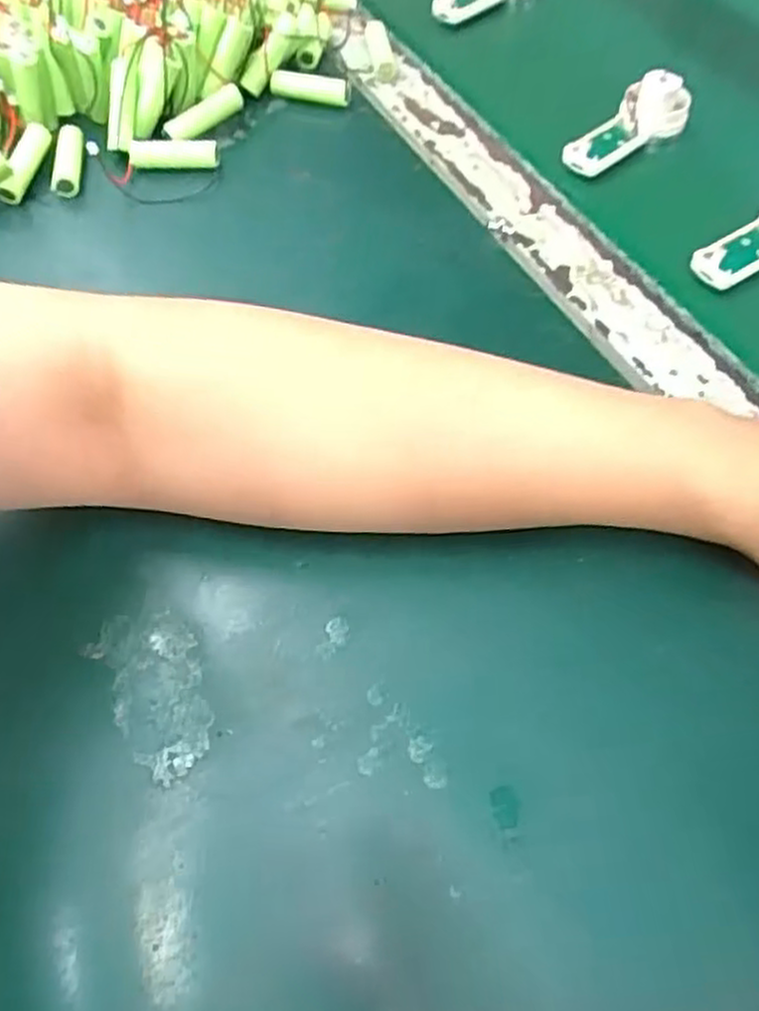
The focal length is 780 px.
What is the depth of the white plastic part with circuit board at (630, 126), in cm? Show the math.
Edges: (564, 166), (684, 79)
Actual span ≈ 8.7 cm
Span in pixels = √((684 - 564)² + (166 - 79)²) = 148 px
Distance = focal length × actual span / span in pixels = 780 × 8.7 / 148 = 45.9 cm
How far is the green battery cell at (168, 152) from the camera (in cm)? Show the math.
Edges: (128, 154), (217, 155)
Actual span ≈ 5.2 cm
Span in pixels = √((217 - 128)² + (155 - 154)²) = 89 px
Distance = focal length × actual span / span in pixels = 780 × 5.2 / 89 = 45.6 cm
